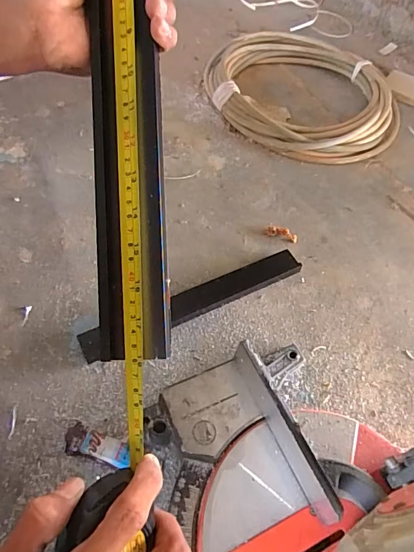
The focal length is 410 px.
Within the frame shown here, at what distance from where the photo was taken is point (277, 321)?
649 mm

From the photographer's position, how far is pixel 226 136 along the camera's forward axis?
89.5 cm

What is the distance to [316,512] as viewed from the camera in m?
0.437

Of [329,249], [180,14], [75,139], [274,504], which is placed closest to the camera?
[274,504]

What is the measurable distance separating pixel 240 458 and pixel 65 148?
26.56 inches

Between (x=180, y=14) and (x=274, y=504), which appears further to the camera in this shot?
(x=180, y=14)

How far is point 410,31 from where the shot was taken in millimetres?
1126

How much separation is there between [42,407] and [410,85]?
1095 millimetres

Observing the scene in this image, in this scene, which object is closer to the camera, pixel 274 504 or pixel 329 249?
pixel 274 504

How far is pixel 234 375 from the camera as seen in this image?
51.7 cm

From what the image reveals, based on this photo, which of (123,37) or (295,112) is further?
(295,112)

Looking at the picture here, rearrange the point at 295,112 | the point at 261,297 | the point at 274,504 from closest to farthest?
the point at 274,504, the point at 261,297, the point at 295,112

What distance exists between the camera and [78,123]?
0.867 m

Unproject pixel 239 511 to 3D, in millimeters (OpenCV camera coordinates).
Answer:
(34, 250, 435)

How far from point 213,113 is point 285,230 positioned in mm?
353

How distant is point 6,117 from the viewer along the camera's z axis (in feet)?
2.861

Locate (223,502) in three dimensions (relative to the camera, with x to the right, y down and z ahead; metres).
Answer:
(0.017, 0.242, 0.436)

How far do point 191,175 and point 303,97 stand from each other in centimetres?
39.4

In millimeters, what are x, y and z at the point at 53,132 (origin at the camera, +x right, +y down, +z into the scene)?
(-320, -299, 856)

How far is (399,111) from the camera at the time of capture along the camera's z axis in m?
0.962

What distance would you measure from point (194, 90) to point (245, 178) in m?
0.304

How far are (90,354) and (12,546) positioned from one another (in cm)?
37.0

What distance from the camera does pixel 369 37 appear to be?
1.165 meters
